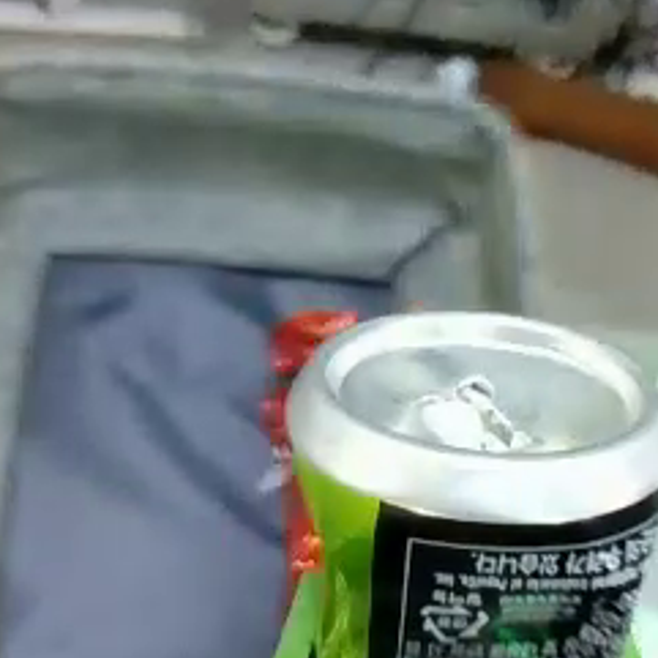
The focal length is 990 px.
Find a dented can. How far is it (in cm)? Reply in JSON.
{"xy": [517, 490], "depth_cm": 10.3}
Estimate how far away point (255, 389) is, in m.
0.437
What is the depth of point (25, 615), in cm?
37.7
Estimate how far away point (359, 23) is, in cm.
132.6
